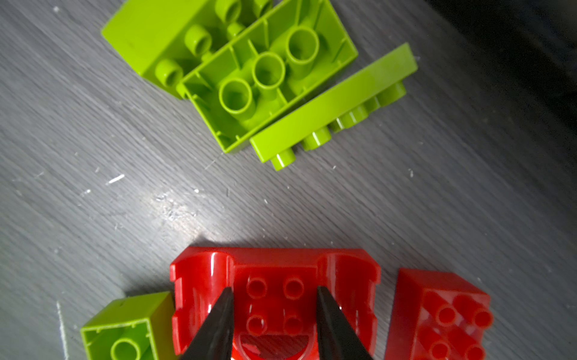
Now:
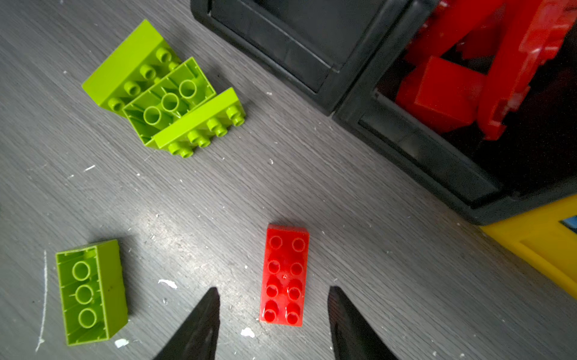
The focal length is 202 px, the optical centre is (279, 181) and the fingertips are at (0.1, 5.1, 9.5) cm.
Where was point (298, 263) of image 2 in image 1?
[477, 348]
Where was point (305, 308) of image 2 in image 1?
out of view
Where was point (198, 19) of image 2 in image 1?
out of view
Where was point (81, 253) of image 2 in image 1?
[124, 328]
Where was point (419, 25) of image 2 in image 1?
out of view
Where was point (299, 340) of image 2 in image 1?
out of view
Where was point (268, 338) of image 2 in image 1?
out of view
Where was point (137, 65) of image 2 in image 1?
out of view
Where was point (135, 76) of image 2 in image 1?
[205, 17]
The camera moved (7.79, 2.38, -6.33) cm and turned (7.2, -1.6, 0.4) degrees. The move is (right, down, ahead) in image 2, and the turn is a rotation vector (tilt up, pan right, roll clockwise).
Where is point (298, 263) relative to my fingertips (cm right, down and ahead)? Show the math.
In image 1: (477, 348)
Lens distortion: small
With the camera's turn undone = (477, 348) rotated by (-7.2, 1.6, -0.4) degrees = (516, 401)
Shift in x = 516 - 298 = 218 px
Pixels from centre = 516 - 279 = 237 px
Depth = (focal length * move right - pixels from centre * move ahead) / shift = (202 * 7.79 - 237 * (-6.33)) / 218 = (1573.58 - (-1500.21)) / 218 = 3073.79 / 218 = 14.1 cm
Right of the camera ~ 1.3 cm
Down from the camera ~ 5.4 cm
Offset = (right, down, depth) - fingertips = (1.3, 5.4, 14.1) - (0.1, 5.1, 9.5) = (1.2, 0.3, 4.6) cm
Between the fingers? no
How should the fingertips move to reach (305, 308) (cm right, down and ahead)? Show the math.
In image 1: out of view, so can't triangulate
Estimated depth ~ 16.2 cm
Right of the camera ~ 2.1 cm
Down from the camera ~ 9.5 cm
Offset = (right, down, depth) - fingertips = (2.1, 9.5, 16.2) - (0.1, 5.1, 9.5) = (2.0, 4.4, 6.7) cm
Between the fingers? no
